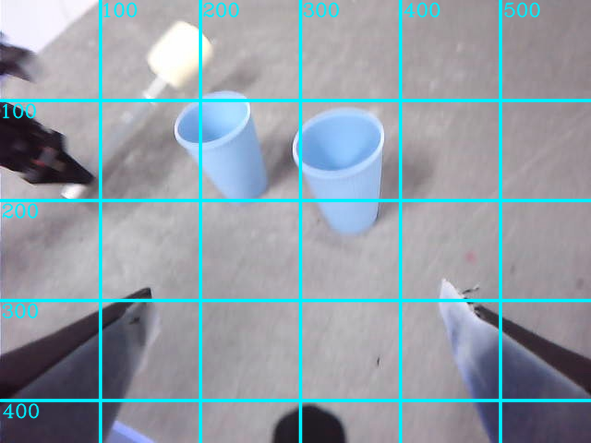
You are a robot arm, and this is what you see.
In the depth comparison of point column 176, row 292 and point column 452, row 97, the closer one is point column 176, row 292.
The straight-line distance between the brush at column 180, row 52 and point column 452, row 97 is 347 millimetres.
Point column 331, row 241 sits 436 millimetres from the camera.
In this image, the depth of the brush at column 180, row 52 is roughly 529 millimetres.
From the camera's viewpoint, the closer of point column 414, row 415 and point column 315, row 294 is point column 414, row 415.
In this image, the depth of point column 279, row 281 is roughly 422 millimetres.
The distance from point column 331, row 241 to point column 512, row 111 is 264 millimetres.
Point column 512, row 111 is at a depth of 484 millimetres.
